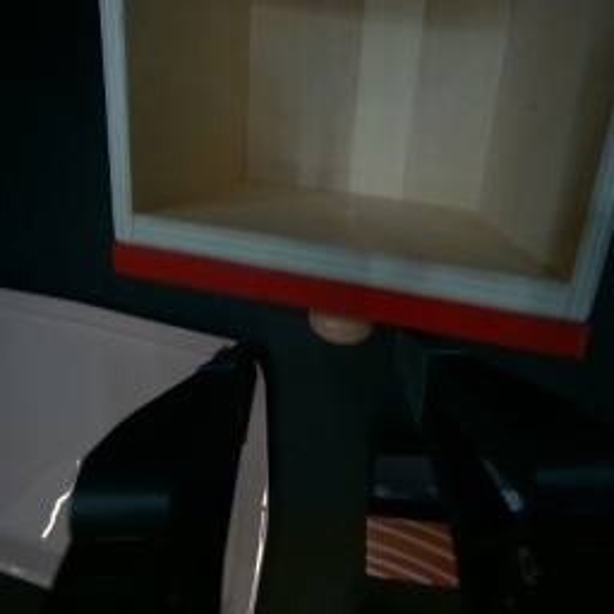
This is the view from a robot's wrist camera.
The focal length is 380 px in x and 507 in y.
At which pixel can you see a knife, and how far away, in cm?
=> The camera can't see the knife from here.
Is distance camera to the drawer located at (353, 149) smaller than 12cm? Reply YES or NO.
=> NO
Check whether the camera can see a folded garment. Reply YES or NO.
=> NO
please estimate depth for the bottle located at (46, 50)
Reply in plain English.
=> No bottle in view, so I can't say.
